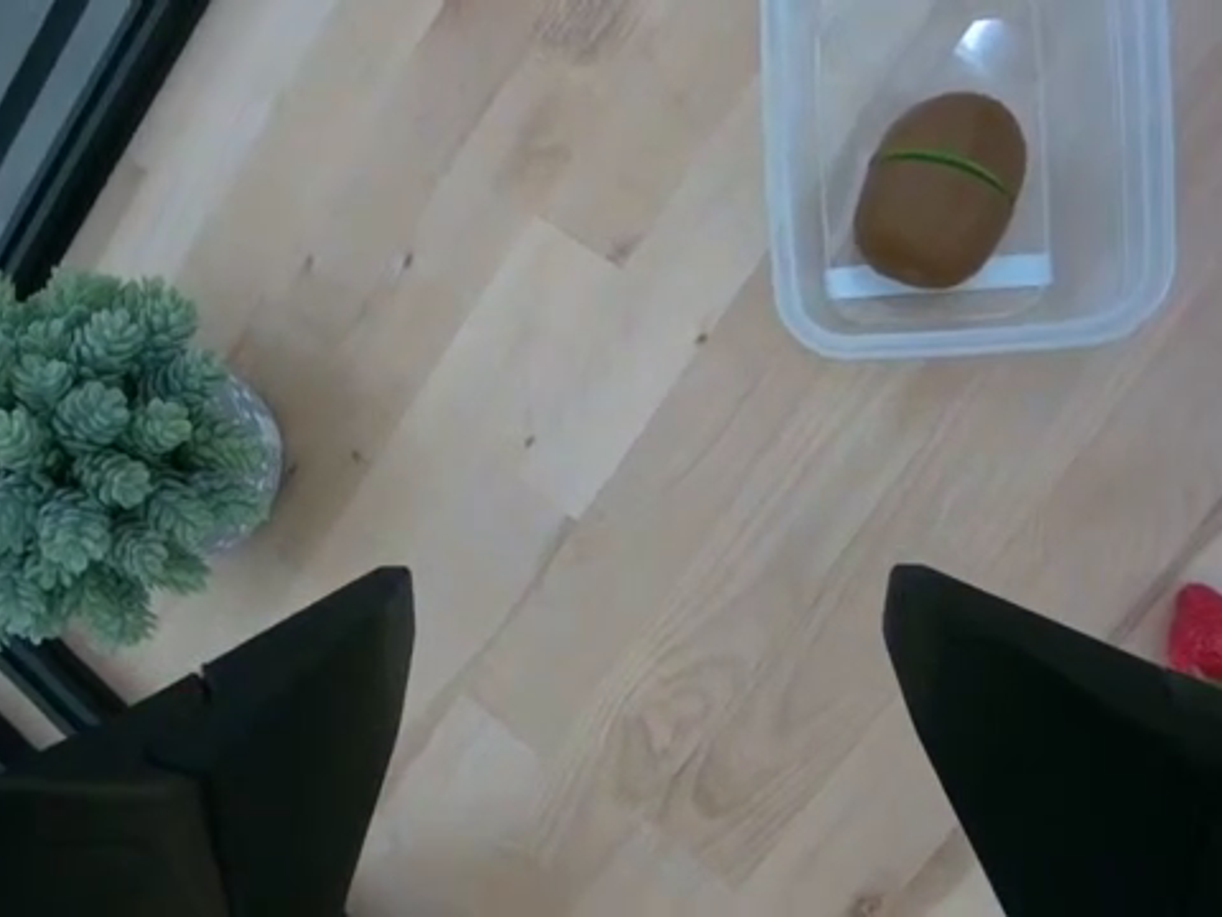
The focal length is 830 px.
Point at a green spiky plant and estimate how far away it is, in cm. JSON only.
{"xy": [57, 457], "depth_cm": 27.9}
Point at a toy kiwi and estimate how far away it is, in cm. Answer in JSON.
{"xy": [940, 192], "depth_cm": 27.2}
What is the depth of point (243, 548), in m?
0.39
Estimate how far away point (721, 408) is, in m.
0.34
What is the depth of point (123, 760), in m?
0.06
